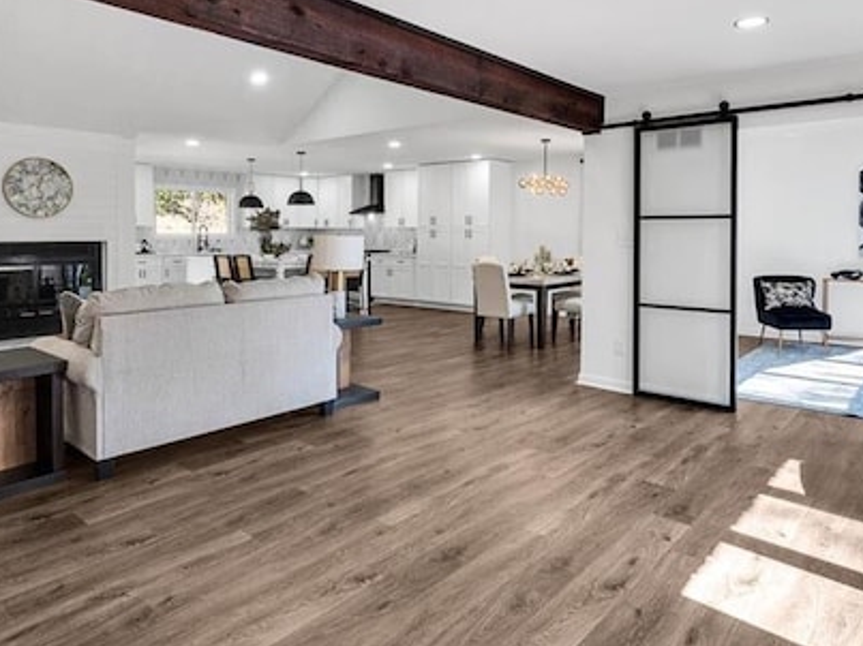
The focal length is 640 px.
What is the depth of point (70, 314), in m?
3.936
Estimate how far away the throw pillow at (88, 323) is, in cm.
352.0
